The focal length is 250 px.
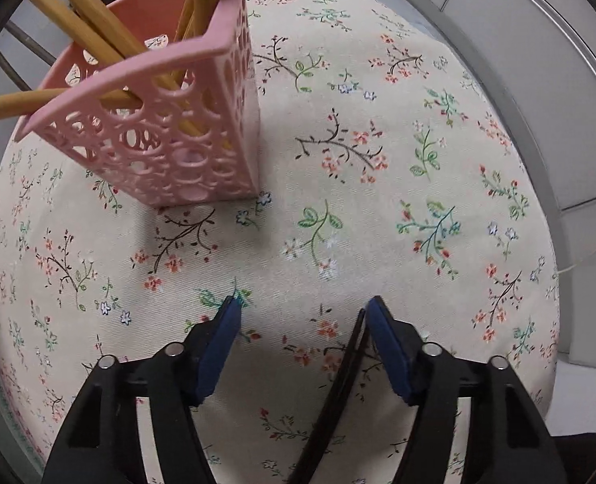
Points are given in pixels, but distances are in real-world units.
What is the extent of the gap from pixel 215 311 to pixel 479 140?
0.20 meters

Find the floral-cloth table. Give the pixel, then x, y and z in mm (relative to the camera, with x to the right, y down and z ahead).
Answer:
(386, 218), at (45, -12, 122)

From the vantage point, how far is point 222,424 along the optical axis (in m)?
0.10

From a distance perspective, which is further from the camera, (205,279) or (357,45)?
(357,45)

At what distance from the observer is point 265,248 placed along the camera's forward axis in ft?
0.39

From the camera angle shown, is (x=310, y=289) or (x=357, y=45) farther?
(x=357, y=45)

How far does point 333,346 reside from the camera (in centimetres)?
11.1

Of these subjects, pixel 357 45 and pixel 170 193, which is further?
pixel 357 45

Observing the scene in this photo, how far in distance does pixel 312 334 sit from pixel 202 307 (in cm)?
5.5

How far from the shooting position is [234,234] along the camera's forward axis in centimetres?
11.8

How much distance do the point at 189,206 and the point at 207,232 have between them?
18mm

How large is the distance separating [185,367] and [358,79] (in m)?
0.18

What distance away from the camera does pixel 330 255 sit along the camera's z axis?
0.389 feet

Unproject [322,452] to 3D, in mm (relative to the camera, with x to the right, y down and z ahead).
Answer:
(12, 116, 99)

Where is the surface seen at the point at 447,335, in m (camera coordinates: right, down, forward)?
(0.083, 0.053, 0.114)

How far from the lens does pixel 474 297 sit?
117 mm

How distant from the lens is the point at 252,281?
0.378 feet

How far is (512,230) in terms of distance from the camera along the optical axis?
0.401ft
